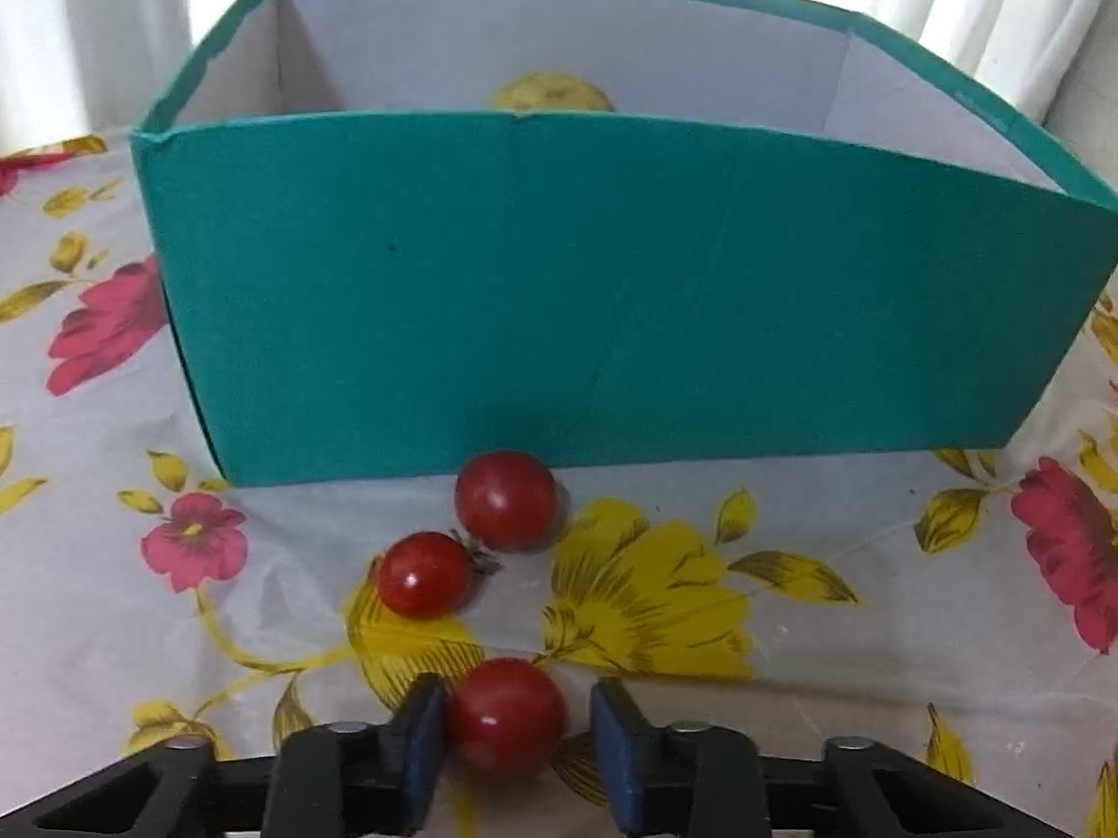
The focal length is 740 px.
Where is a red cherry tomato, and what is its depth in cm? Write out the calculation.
Location: (509, 709)
Edge pixels: (494, 775), (518, 658)
Apparent size = sqrt((518 - 494)**2 + (775 - 658)**2) = 119 px
True size ~ 2.4 cm
Distance from the camera = focal length * true size / apparent size = 740 * 2.4 / 119 = 14.9 cm
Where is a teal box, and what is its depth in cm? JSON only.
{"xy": [810, 241], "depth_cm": 15.9}
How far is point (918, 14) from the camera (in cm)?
41.8
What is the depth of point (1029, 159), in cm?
20.7
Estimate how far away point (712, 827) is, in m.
0.074
